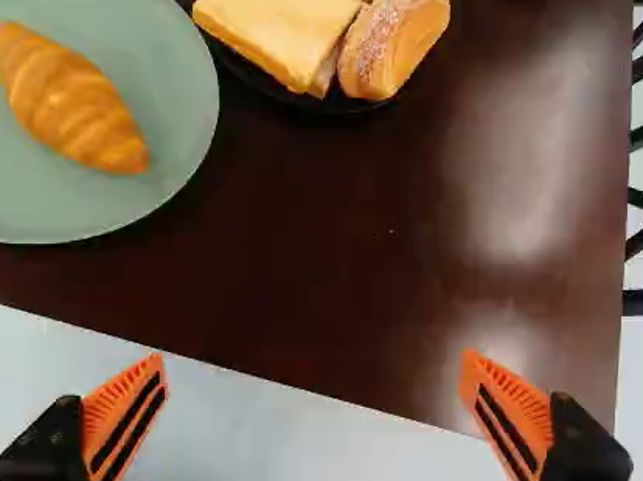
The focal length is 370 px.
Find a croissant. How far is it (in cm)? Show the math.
Pixel: (61, 96)
Edges: (45, 145), (91, 64)
Span in the image = sqrt((91 - 45)**2 + (145 - 64)**2) = 93 px
True span ~ 6.6 cm
Depth = focal length * true span / span in the image = 370 * 6.6 / 93 = 26.3 cm
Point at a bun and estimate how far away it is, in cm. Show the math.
Pixel: (393, 33)
Edges: (359, 13), (419, 59)
Span in the image = sqrt((419 - 359)**2 + (59 - 13)**2) = 76 px
True span ~ 6.6 cm
Depth = focal length * true span / span in the image = 370 * 6.6 / 76 = 32.1 cm
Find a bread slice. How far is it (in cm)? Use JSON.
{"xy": [272, 6], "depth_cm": 31.3}
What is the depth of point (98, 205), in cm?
27.5
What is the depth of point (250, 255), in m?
0.307
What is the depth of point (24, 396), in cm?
81.4
